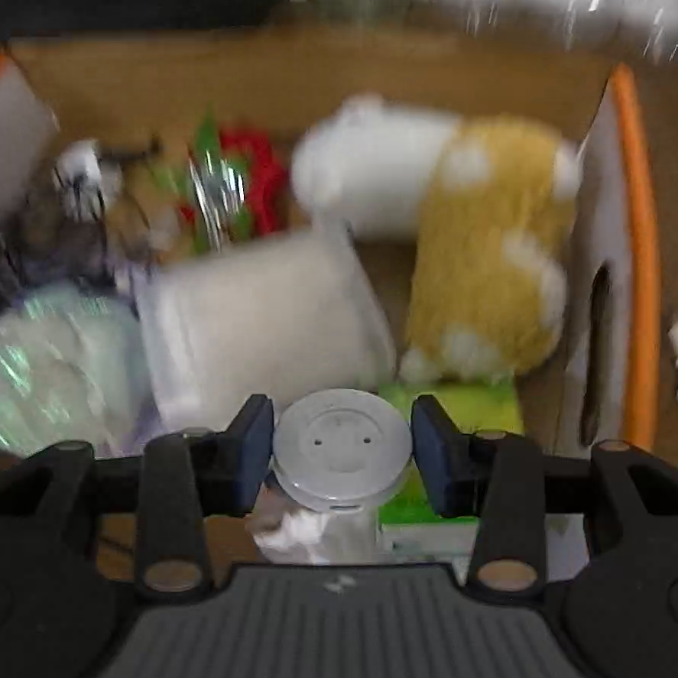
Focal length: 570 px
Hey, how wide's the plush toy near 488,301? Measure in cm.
5.2 centimeters
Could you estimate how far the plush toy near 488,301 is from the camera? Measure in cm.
18.1 centimeters
